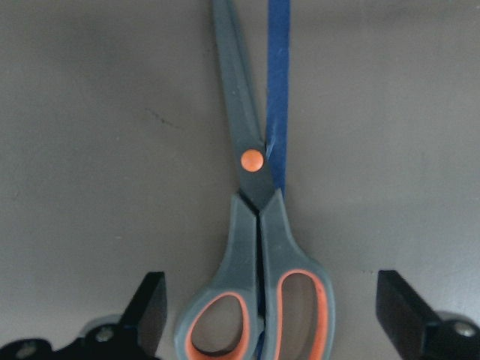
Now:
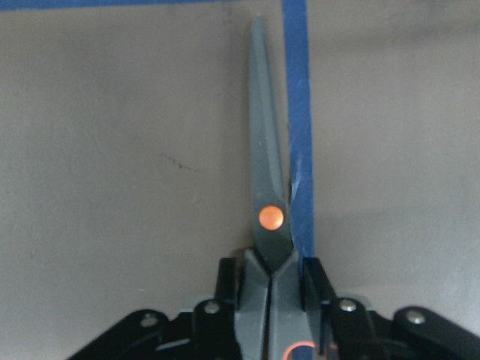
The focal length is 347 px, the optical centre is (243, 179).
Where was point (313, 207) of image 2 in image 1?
[285, 169]
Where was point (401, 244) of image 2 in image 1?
[364, 209]
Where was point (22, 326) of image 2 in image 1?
[0, 266]
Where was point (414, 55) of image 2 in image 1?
[385, 34]
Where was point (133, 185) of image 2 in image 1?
[117, 136]
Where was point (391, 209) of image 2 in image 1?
[357, 176]
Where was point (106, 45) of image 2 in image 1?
[99, 0]
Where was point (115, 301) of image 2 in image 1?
[92, 247]
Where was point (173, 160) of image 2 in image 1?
[156, 115]
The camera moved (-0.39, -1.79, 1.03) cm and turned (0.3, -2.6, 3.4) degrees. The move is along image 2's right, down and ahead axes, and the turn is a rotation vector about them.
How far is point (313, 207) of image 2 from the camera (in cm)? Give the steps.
Same point in image 1: (285, 169)
Lens distortion: small
Corrected for the turn = (285, 169) rotated by (-0.3, 2.6, -3.4) degrees = (300, 168)
Shift in y = 168 - 207 = -39 px
Pixels from centre = 168 - 179 = -11 px
Depth = (focal length * move down - pixels from centre * move ahead) / shift = (347 * (-1.79) - (-11) * 1.03) / (-39) = (-621.13 - (-11.33)) / (-39) = -609.8 / (-39) = 15.6 cm
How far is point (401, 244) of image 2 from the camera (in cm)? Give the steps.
Same point in image 1: (364, 209)
Lens distortion: small
Corrected for the turn = (364, 209) rotated by (-0.3, 2.6, -3.4) degrees = (384, 204)
Shift in y = 204 - 244 = -40 px
Pixels from centre = 204 - 179 = 25 px
Depth = (focal length * move down - pixels from centre * move ahead) / shift = (347 * (-1.79) - 25 * 1.03) / (-40) = (-621.13 - 25.75) / (-40) = -646.88 / (-40) = 16.2 cm
